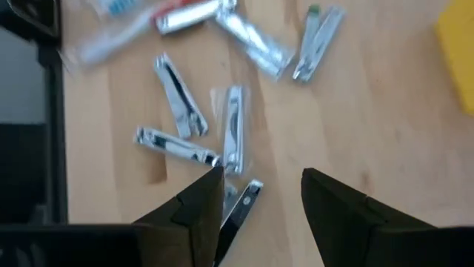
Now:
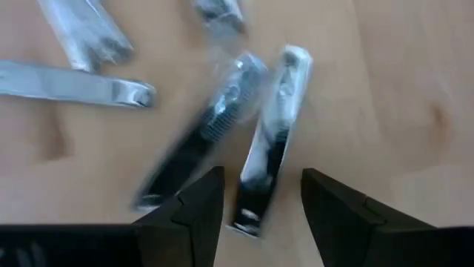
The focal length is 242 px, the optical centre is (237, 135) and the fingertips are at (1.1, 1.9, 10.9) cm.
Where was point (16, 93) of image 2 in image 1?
[149, 146]
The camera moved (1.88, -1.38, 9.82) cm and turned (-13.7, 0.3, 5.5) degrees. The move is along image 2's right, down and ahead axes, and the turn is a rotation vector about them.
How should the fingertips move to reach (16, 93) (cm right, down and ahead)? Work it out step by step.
In image 1: (149, 146)
Lens distortion: small
Corrected for the turn = (149, 146) rotated by (13.7, -0.3, -5.5) degrees = (145, 96)
Disparity in x = 145 - 16 = 129 px
Pixels from centre = 145 - 237 = -92 px
Depth = (focal length * move right - pixels from centre * move ahead) / disparity = (242 * 1.88 - (-92) * 9.82) / 129 = (454.96 - (-903.44)) / 129 = 1358.4 / 129 = 10.5 cm
Right of the camera = (x - centre x) * depth / focal length = (16 - 237) * 10.5 / 242 = -9.6 cm
Down from the camera = (y - centre y) * depth / focal length = (93 - 135) * 10.5 / 242 = -1.8 cm
Offset = (right, down, depth) - fingertips = (-9.6, -1.8, 10.5) - (1.1, 1.9, 10.9) = (-10.7, -3.7, -0.4) cm
Between the fingers? no
